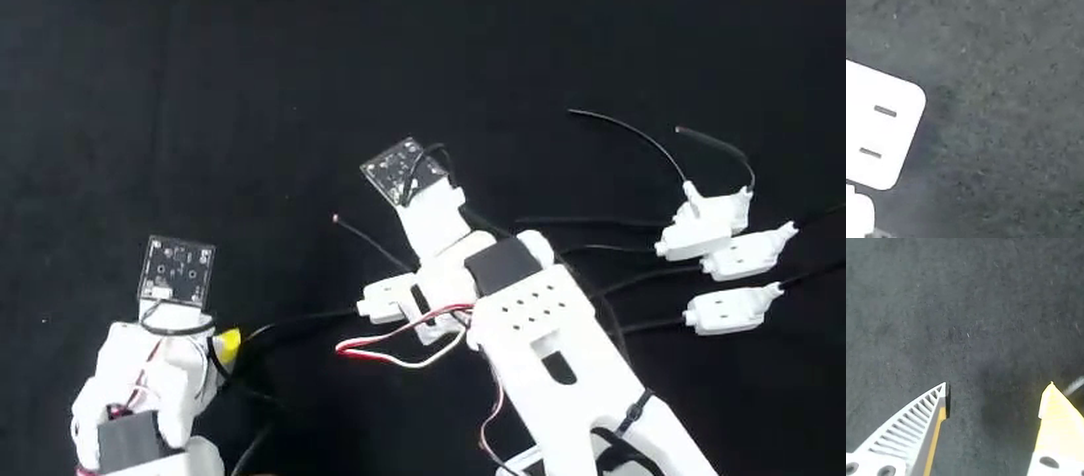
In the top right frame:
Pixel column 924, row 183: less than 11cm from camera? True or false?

False

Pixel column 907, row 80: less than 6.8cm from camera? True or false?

False

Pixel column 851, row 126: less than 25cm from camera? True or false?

True

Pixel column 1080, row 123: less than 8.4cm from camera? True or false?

False

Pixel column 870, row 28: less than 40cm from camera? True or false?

True

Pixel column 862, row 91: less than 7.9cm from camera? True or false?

False

